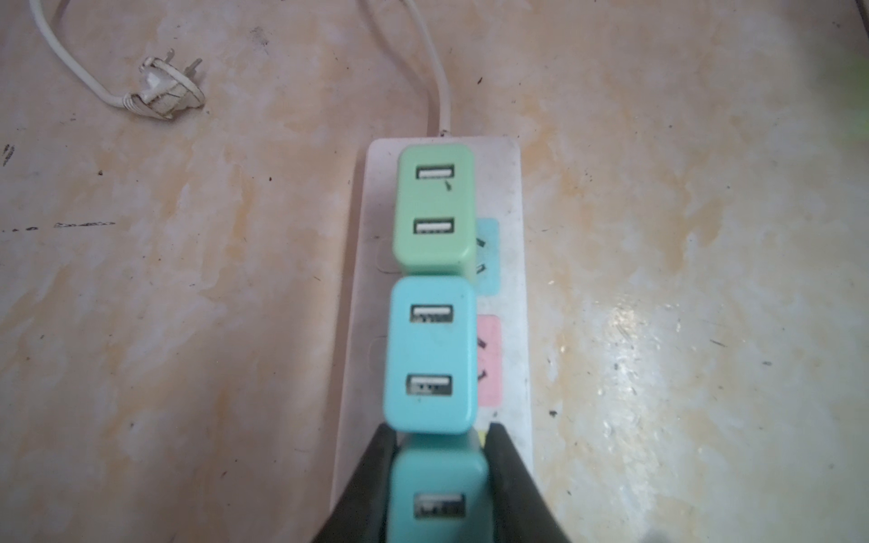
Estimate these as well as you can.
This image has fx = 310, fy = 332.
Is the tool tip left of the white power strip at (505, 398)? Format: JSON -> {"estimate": true}
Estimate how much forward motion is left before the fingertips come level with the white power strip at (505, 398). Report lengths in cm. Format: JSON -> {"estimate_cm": 2.5}
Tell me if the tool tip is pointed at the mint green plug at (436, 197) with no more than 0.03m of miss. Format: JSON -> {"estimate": false}
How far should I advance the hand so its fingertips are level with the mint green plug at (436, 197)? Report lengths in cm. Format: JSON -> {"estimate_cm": 3.2}
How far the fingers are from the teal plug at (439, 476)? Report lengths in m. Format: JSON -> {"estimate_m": 0.023}
